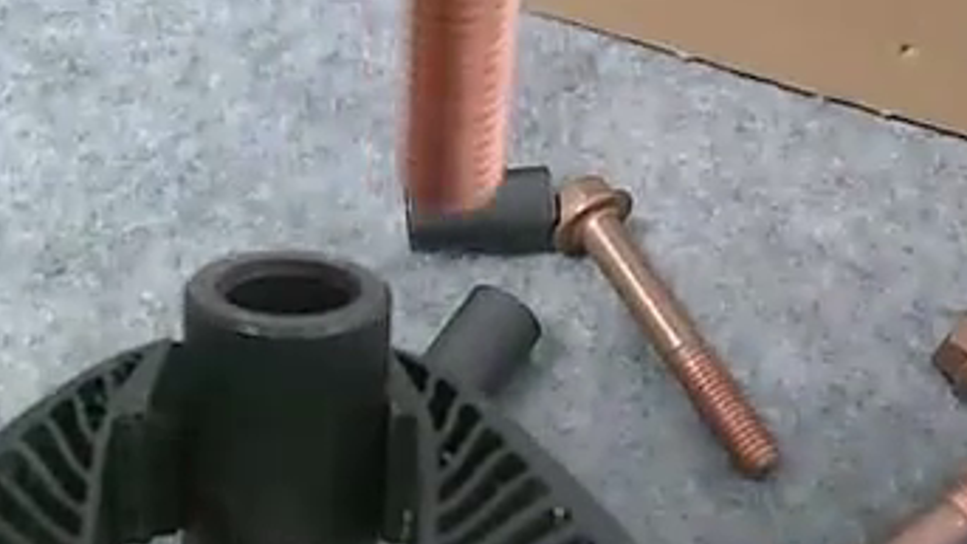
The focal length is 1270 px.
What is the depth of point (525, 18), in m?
0.347
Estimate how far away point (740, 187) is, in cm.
30.8
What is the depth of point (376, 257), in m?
0.302
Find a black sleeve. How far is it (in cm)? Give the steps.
Position in the image: (277, 466)
Endpoints: (148, 460), (384, 471)
Apparent span = √((384 - 148)² + (471 - 460)²) = 236 px
Real span ≈ 2.2 cm
Depth = focal length · real span / apparent span = 1270 · 2.2 / 236 = 11.8 cm
